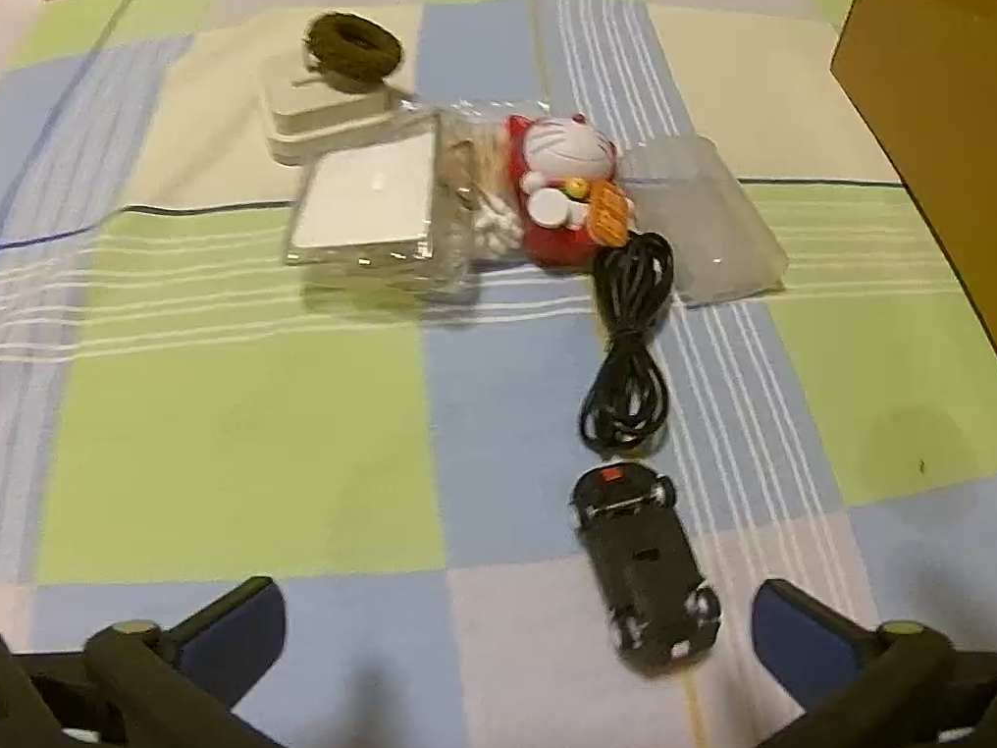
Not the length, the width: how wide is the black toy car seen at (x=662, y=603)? 3.0 centimetres
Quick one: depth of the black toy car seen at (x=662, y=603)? 20.5 centimetres
